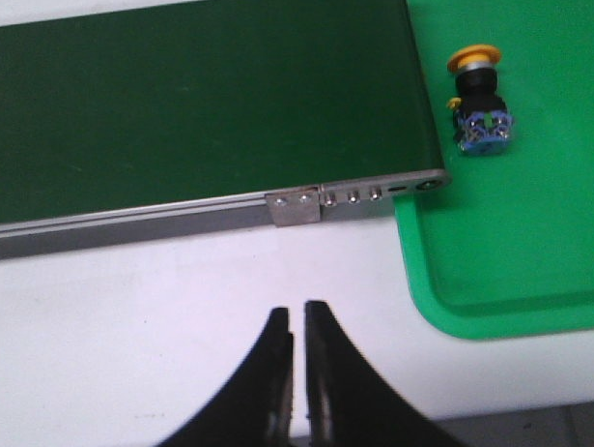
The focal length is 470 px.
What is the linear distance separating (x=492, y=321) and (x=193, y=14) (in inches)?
10.97

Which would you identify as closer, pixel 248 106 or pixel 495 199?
pixel 248 106

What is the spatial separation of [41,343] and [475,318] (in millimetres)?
289

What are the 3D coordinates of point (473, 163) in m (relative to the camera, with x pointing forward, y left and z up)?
(0.353, -0.131, 0.044)

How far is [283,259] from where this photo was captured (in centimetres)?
34.2

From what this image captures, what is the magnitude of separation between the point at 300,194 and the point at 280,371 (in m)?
0.21

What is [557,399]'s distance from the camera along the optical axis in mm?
306

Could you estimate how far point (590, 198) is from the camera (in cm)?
34.1

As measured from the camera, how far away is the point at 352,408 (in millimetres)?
72

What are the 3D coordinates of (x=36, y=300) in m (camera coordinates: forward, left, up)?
(0.339, 0.184, -0.054)

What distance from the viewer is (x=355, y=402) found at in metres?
0.07

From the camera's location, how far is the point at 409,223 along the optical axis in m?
0.32

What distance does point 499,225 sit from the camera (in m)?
0.34

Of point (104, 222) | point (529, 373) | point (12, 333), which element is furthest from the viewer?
point (12, 333)

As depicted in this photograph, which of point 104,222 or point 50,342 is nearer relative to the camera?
point 104,222

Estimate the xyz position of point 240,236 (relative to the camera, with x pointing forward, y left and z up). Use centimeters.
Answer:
(34.7, 4.2, -0.9)

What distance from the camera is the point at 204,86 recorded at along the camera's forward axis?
12.04 inches

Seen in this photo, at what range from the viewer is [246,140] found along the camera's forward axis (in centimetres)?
29.4

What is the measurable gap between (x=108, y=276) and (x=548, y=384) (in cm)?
30.3

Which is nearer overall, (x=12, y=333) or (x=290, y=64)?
(x=290, y=64)

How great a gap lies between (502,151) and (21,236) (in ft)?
1.10

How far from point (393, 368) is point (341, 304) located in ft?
0.17

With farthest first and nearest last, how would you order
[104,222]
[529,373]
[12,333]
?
1. [12,333]
2. [529,373]
3. [104,222]
